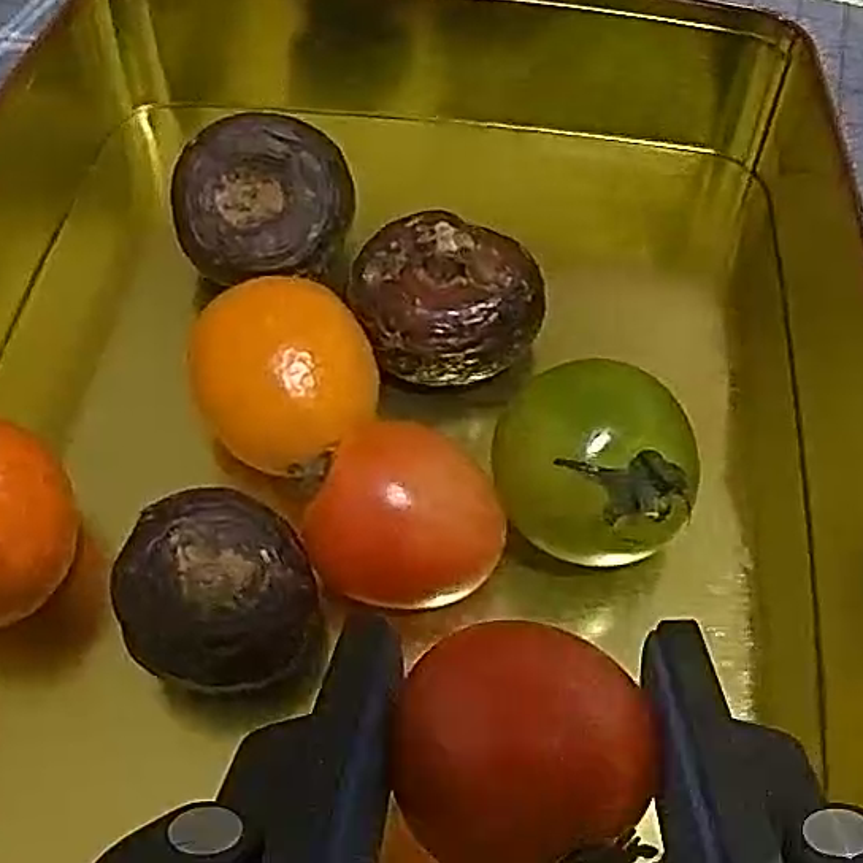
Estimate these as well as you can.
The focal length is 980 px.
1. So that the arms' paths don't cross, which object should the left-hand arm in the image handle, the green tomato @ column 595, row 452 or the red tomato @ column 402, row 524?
the red tomato
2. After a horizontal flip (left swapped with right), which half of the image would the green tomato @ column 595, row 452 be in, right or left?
left
